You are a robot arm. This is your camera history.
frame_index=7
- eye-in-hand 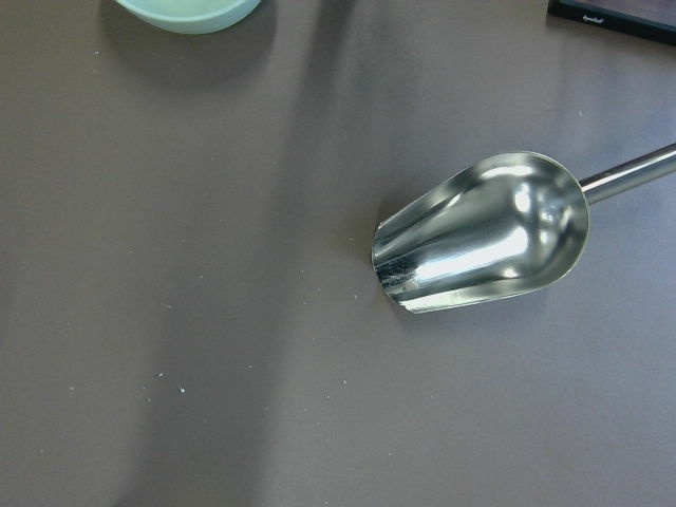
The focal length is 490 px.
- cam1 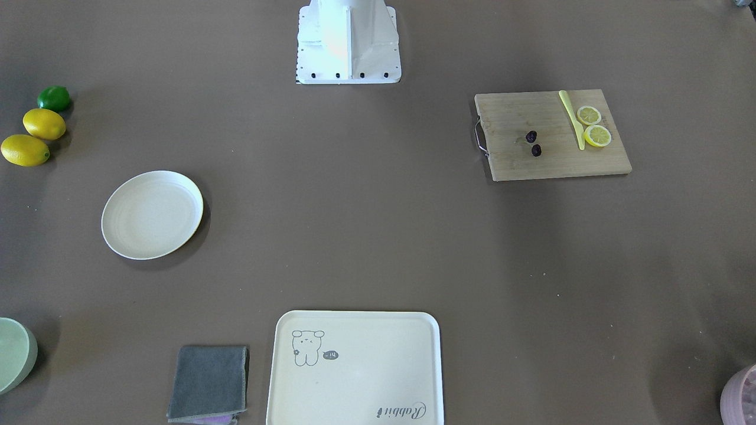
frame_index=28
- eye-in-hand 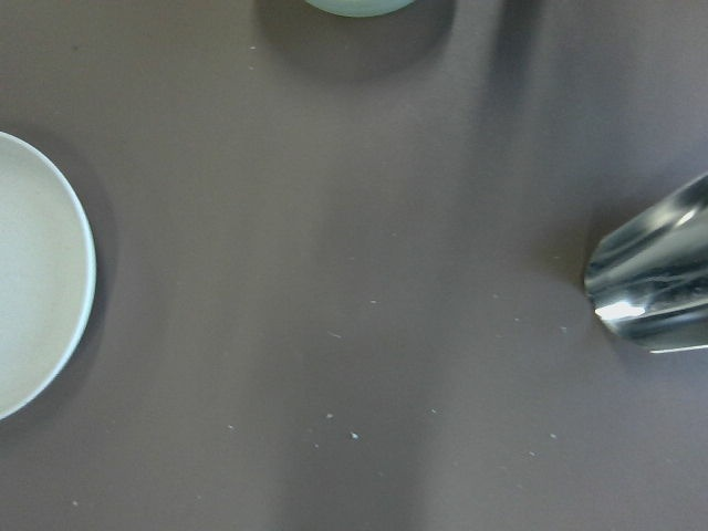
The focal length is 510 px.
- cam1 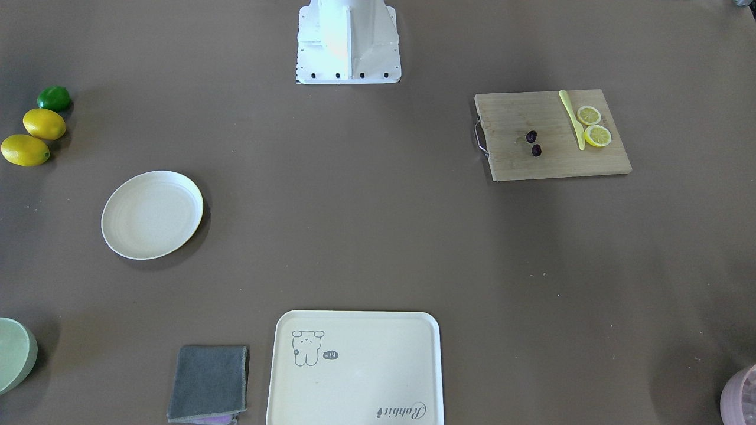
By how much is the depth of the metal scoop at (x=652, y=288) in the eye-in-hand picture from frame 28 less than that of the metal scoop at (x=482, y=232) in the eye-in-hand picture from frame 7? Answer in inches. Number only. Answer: 2.3
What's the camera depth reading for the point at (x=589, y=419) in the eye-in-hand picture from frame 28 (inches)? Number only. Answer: 11.8
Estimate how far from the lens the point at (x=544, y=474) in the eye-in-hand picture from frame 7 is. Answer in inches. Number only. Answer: 14.0
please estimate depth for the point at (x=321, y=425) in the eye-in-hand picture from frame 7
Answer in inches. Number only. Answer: 14.0
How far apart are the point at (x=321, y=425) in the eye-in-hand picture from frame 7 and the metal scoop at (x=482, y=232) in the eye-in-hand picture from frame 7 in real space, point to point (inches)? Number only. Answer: 7.1
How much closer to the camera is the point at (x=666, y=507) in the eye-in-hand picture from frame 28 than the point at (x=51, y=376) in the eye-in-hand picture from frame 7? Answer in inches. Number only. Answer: 2.4
